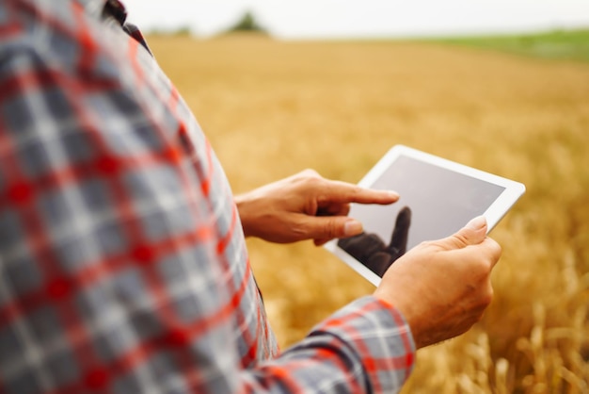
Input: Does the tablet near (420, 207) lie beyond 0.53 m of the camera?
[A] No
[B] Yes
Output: B
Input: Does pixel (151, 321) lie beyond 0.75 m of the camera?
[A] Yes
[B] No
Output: B
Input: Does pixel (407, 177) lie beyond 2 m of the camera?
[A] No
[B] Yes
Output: A
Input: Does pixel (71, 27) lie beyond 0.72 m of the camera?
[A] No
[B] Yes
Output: A
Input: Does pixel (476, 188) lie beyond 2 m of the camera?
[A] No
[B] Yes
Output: A
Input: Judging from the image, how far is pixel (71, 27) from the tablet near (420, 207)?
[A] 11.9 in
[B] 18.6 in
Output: B
